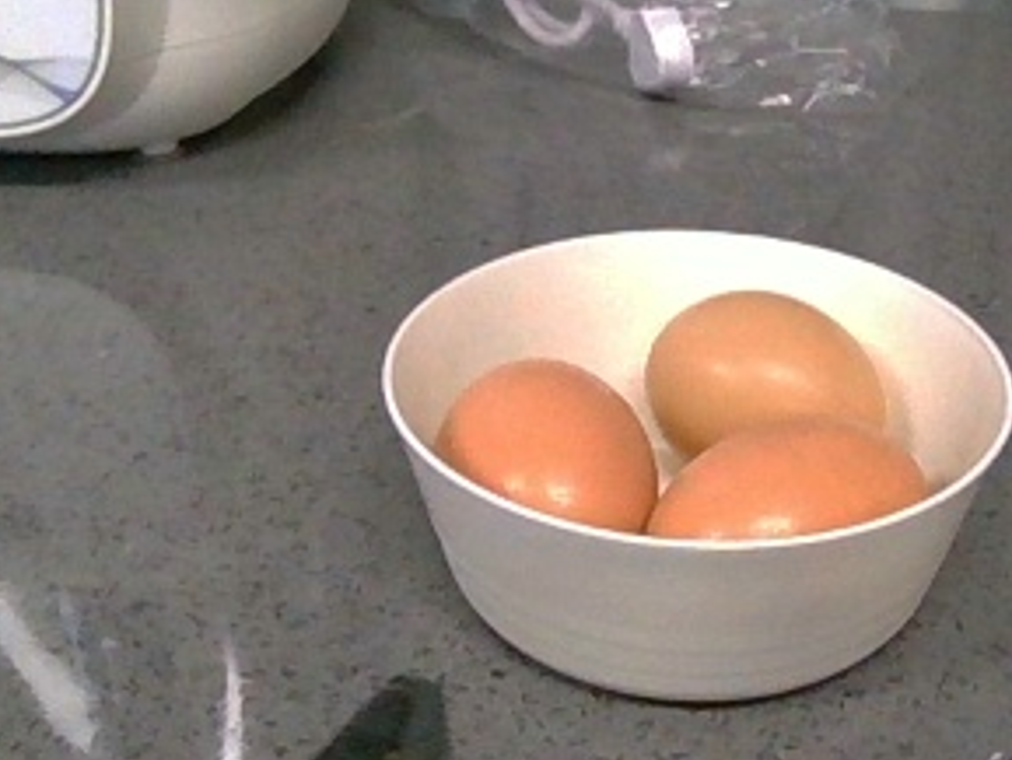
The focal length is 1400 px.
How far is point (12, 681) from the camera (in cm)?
25.7
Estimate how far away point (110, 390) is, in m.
0.35
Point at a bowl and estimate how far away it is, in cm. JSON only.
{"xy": [628, 614], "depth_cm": 23.3}
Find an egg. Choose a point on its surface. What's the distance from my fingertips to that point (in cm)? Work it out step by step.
Where the fingertips would meet: at (735, 719), depth ≈ 10.0 cm
Egg: at (541, 432), depth ≈ 25.7 cm
Forward = object depth − fingertip depth = 25.7 − 10.0 = 15.7 cm
Right of the fingertips ≈ -2.4 cm
Down from the fingertips ≈ -1.8 cm
Distance = √(forward² + right² + down²) = √(15.7² + (-2.4)² + (-1.8)²) = 16.0 cm
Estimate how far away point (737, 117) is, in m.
0.53
